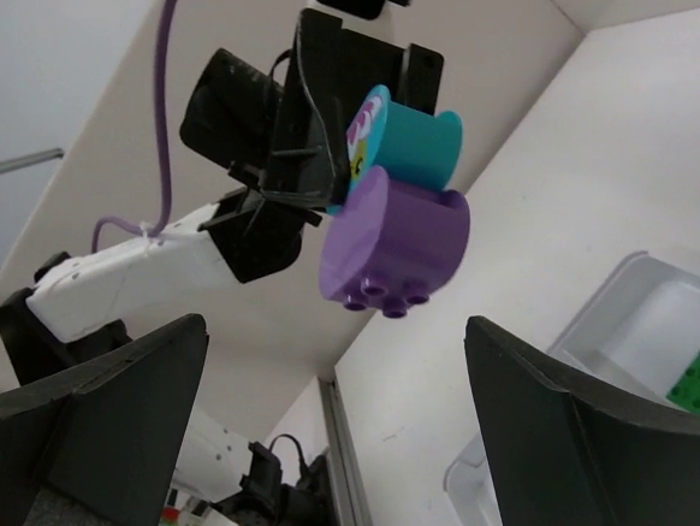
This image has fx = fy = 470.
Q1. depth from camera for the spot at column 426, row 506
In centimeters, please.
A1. Estimated at 48.1 cm.

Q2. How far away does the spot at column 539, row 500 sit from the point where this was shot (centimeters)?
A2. Maybe 8.9 cm.

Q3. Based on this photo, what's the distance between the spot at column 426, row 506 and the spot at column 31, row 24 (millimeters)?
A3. approx 1890 mm

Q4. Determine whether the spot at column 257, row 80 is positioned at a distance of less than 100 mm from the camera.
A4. No.

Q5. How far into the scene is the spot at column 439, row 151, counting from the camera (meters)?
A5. It's 0.167 m away.

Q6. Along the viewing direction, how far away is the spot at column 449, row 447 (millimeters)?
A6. Maybe 500 mm.

